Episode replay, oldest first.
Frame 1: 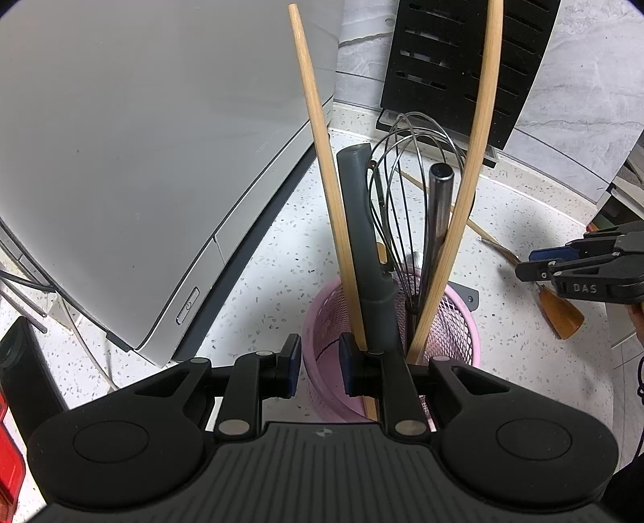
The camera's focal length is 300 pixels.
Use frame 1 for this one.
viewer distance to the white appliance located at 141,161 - 0.109 meters
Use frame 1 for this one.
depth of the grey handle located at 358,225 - 0.111 meters
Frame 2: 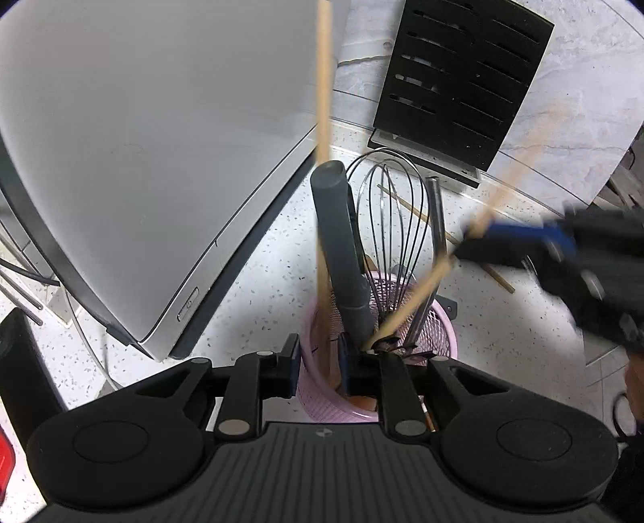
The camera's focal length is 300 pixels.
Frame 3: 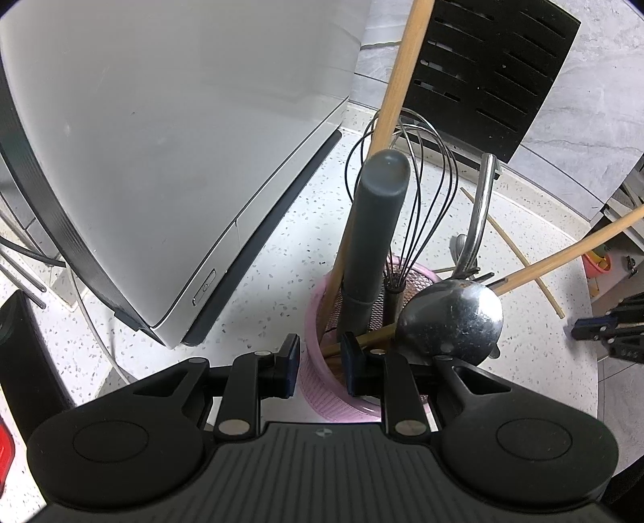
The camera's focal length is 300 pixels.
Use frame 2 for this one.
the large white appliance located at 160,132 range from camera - 0.112 meters
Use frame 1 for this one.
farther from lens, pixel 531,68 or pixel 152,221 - pixel 531,68
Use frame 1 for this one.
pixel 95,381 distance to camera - 0.187 meters
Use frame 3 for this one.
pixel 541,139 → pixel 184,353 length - 0.489 meters
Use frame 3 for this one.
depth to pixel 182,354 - 0.207 meters
